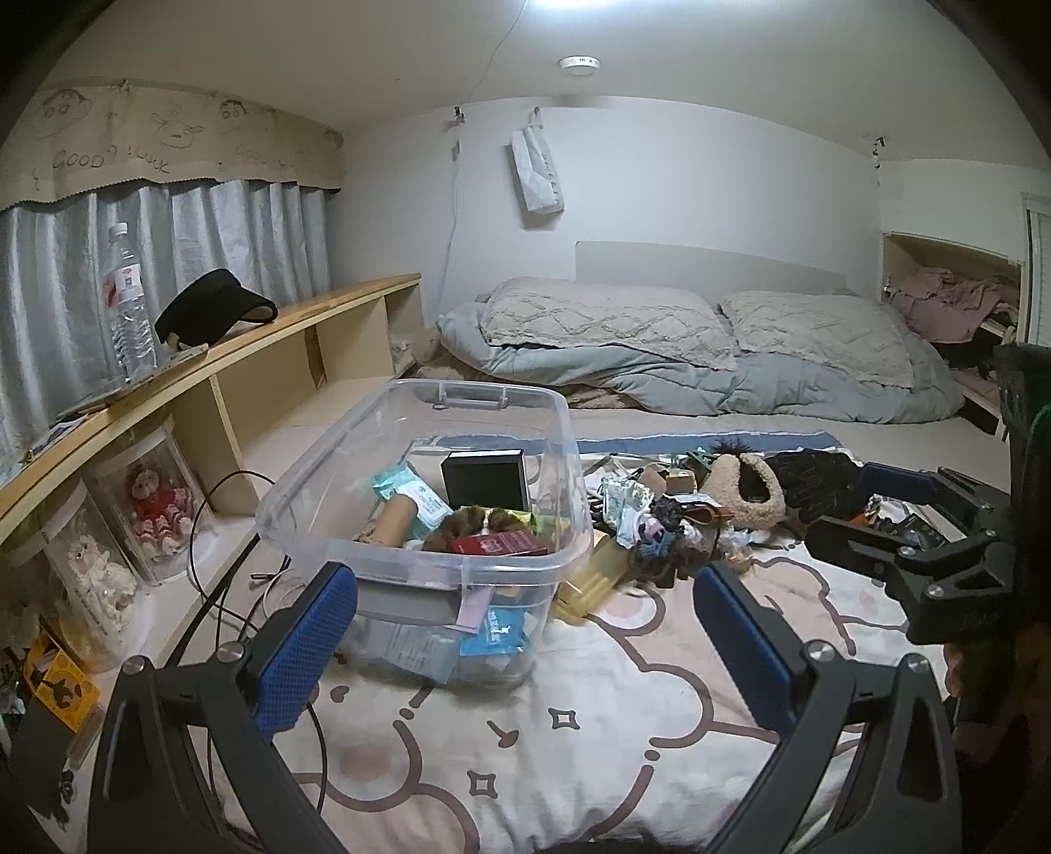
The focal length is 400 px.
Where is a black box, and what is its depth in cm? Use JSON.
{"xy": [484, 479], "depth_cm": 57.1}
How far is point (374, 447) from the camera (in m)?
0.526
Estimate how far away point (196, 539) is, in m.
0.473
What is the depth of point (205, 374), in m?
0.435
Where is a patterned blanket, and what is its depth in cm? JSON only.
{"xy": [590, 736], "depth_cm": 29.2}
